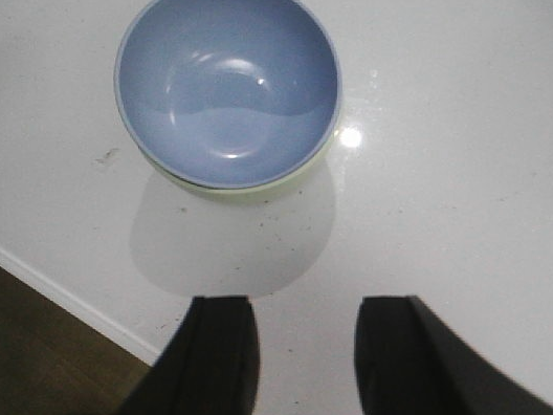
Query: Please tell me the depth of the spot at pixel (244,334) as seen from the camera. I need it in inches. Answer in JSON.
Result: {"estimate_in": 4.0}
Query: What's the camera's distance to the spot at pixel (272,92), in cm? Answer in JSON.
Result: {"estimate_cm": 36.8}
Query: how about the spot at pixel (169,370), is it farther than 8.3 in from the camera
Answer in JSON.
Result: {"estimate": false}
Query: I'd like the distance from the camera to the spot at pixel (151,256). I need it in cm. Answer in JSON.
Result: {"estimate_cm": 34.7}
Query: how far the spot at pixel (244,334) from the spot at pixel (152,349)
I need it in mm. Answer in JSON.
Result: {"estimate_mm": 239}
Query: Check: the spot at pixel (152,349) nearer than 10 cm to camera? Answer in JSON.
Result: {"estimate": false}
